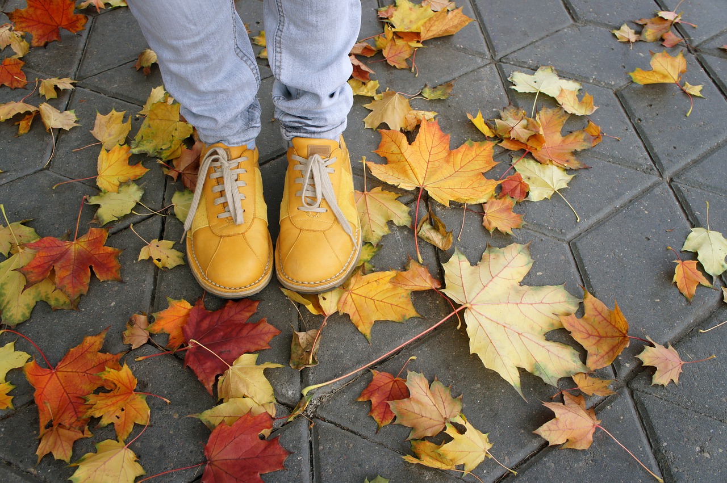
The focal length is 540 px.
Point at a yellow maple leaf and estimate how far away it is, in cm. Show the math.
Pixel: (513, 314)
Edges: (456, 249), (559, 377)
Size in pixels = √((559 − 456)² + (377 − 249)²) = 164 px
Real size ≈ 18.2 cm
Depth = focal length × real size / size in pixels = 540 × 18.2 / 164 = 59.9 cm
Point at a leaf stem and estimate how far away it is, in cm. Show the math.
Pixel: (384, 356)
Edges: (304, 395), (469, 305)
Size in pixels = √((469 − 304)² + (395 − 305)²) = 188 px
Real size ≈ 19.8 cm
Depth = focal length × real size / size in pixels = 540 × 19.8 / 188 = 56.9 cm
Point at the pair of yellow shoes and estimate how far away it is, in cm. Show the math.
Pixel: (301, 221)
Edges: (187, 239), (355, 204)
Size in pixels = √((355 − 187)² + (239 − 204)²) = 172 px
Real size ≈ 19.8 cm
Depth = focal length × real size / size in pixels = 540 × 19.8 / 172 = 62.2 cm
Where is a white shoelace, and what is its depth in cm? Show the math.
Pixel: (318, 187)
Edges: (293, 154), (354, 243)
Size in pixels = √((354 − 293)² + (243 − 154)²) = 108 px
Real size ≈ 12.4 cm
Depth = focal length × real size / size in pixels = 540 × 12.4 / 108 = 62.0 cm
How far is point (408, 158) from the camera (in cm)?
70.4
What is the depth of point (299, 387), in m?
0.579
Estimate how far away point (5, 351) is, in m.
0.587
